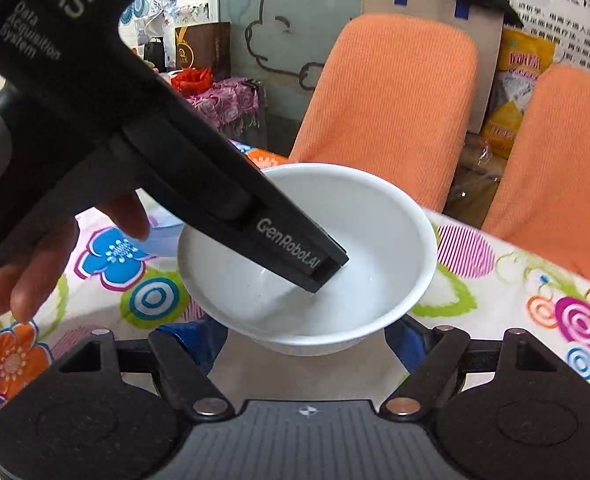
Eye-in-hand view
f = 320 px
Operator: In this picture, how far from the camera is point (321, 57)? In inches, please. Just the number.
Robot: 47.8
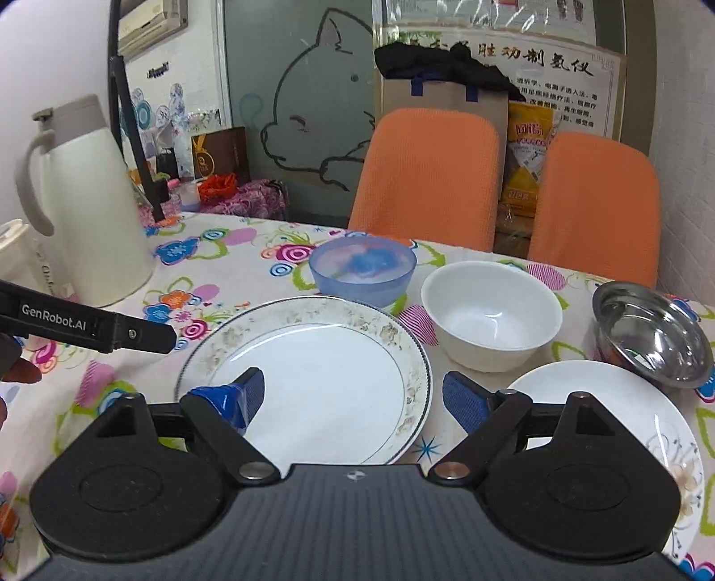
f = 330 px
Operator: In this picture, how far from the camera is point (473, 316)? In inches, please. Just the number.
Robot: 11.6
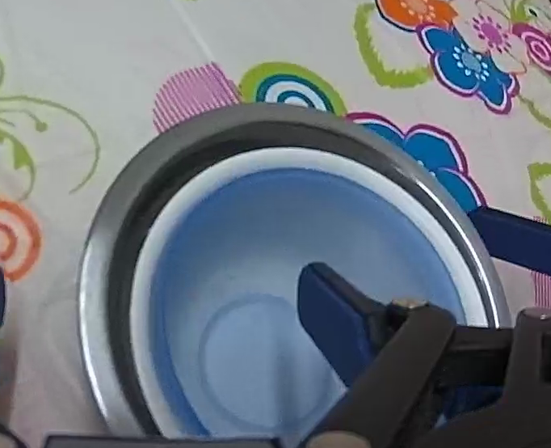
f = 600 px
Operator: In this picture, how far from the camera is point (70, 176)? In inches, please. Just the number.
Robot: 8.0
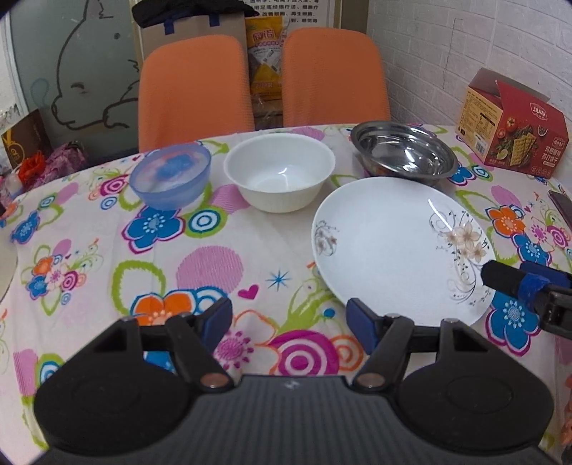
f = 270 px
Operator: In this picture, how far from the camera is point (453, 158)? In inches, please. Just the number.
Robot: 11.3
